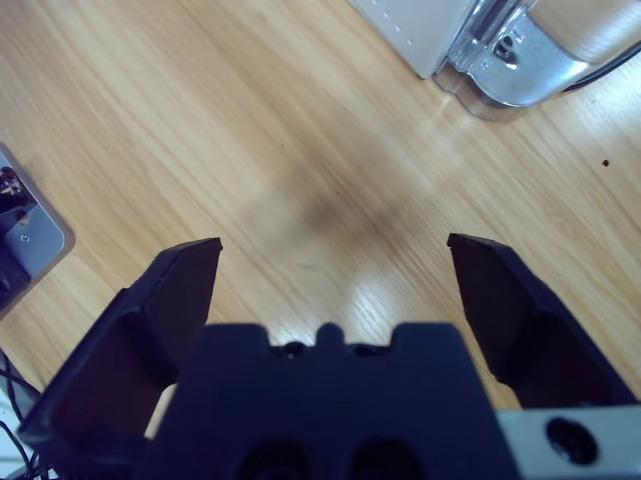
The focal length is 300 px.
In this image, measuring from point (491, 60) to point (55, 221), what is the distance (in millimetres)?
308

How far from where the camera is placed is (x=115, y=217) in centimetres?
21.8

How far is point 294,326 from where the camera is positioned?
219 millimetres

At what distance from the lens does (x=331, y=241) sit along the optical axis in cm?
21.8

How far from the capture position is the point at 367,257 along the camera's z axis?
218 mm

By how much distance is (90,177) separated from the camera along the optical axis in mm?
218

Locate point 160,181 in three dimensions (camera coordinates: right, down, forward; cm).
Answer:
(-12.3, -5.3, 21.7)

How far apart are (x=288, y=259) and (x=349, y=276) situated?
1.80 inches

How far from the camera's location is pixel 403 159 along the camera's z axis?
216mm

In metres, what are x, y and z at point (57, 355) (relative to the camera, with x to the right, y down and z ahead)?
(-0.207, 0.077, 0.222)

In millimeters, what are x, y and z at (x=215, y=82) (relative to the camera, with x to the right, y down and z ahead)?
(-82, -125, 215)

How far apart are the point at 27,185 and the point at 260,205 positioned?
0.585 ft

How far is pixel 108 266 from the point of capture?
219mm

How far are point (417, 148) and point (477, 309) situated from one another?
0.151 m

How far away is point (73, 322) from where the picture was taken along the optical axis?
221mm

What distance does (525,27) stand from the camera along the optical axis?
0.140 meters

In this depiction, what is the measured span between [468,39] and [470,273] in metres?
0.146

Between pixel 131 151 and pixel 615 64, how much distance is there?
0.362 metres
